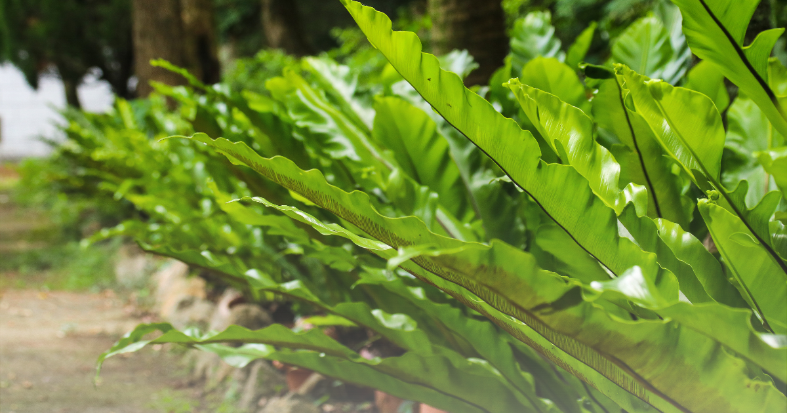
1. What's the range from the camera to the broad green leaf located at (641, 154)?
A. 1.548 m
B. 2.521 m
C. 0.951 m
C. 0.951 m
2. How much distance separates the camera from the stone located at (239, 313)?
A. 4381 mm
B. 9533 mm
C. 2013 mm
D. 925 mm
C. 2013 mm
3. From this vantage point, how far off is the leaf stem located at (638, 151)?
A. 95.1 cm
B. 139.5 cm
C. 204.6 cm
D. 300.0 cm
A. 95.1 cm
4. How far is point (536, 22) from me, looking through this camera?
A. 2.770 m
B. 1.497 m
B. 1.497 m
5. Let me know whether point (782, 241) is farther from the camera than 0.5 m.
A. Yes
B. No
A. Yes
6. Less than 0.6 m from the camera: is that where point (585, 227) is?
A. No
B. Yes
A. No
